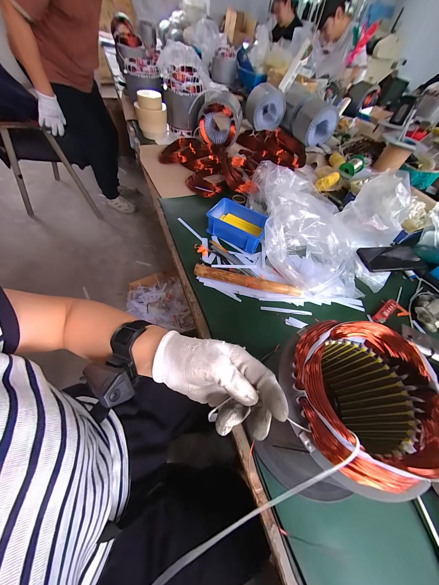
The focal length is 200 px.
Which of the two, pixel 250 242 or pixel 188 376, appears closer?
pixel 188 376

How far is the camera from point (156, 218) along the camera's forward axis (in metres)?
1.777

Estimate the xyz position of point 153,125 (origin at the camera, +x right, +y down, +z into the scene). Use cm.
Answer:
(-27.6, -69.7, 83.2)

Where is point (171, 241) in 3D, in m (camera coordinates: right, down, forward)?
(-0.123, -0.132, 0.514)

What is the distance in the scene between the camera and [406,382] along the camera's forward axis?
0.679 feet

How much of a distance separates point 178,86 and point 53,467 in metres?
1.120

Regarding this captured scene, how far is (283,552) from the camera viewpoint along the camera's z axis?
0.237 metres

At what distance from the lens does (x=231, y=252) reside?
50.1 centimetres

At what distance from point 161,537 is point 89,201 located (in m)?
2.142

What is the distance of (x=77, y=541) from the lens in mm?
191

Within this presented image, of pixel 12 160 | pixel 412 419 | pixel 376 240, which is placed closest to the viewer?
pixel 412 419

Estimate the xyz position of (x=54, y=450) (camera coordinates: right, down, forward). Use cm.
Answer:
(-14.8, 14.2, 17.8)

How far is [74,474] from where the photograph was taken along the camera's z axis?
0.625 ft

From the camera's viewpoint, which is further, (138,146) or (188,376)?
(138,146)

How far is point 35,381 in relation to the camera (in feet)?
0.668

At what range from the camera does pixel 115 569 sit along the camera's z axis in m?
0.312

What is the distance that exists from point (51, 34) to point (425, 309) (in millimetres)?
1836

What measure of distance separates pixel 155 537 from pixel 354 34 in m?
3.133

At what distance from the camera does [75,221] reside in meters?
1.671

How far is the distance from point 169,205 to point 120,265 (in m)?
1.080

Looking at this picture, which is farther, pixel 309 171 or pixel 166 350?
pixel 309 171

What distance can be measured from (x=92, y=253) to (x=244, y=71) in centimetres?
173.6

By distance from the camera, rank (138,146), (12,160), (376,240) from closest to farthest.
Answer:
1. (376,240)
2. (138,146)
3. (12,160)
